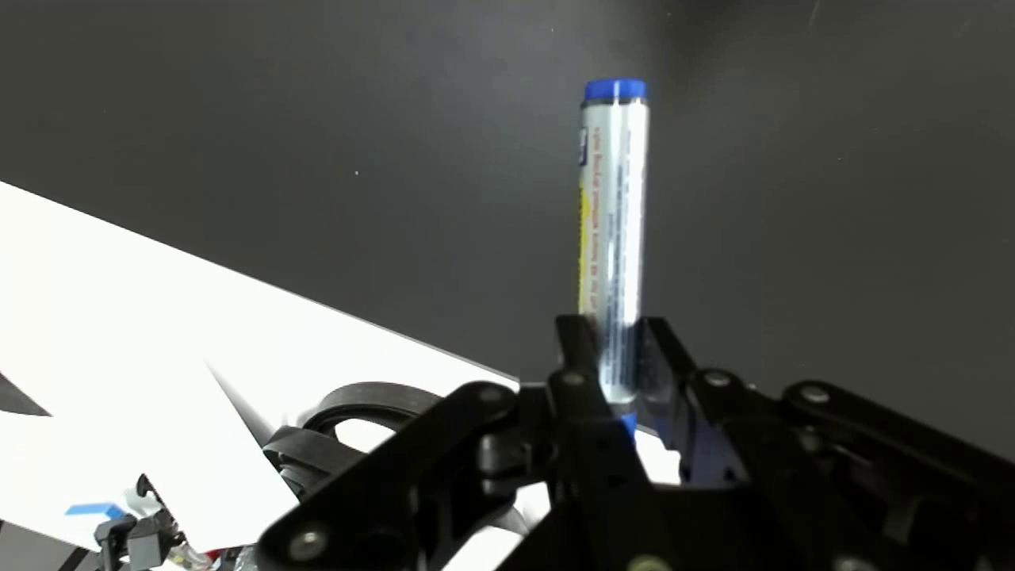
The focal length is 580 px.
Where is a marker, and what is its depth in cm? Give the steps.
Pixel: (614, 105)
Opposite edges: (581, 249), (642, 250)
Apparent size = sqrt((642 - 581)^2 + (250 - 249)^2) = 61 px
Real size: about 1.7 cm
Distance from the camera = focal length * real size / apparent size = 580 * 1.7 / 61 = 16.2 cm
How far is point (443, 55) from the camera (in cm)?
31.0
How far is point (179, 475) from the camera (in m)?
0.695
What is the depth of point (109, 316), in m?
0.521
